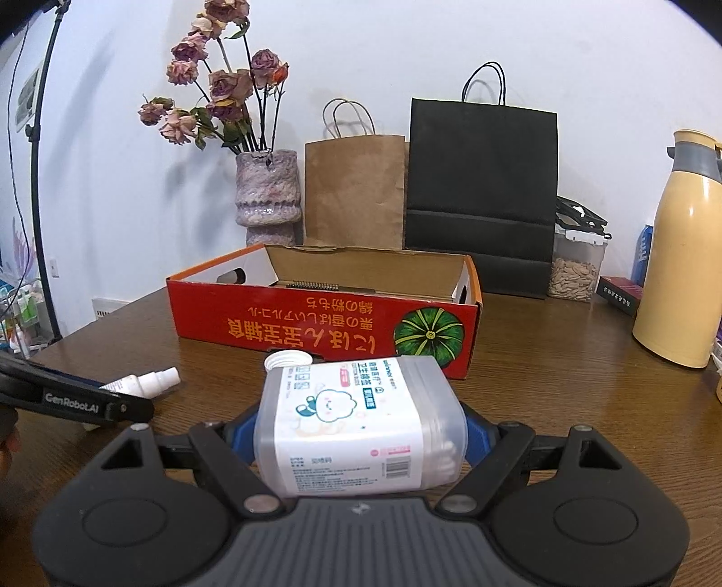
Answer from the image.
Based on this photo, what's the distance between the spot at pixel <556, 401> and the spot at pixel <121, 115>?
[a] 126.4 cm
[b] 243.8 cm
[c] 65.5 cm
[a]
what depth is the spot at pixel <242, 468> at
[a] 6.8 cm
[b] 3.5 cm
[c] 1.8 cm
[a]
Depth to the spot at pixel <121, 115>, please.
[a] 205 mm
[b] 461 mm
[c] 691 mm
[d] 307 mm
[c]
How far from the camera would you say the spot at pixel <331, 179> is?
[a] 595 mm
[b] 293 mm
[a]
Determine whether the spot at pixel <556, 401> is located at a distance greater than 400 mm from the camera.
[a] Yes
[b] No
[b]
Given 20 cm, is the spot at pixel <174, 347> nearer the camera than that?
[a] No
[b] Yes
[a]
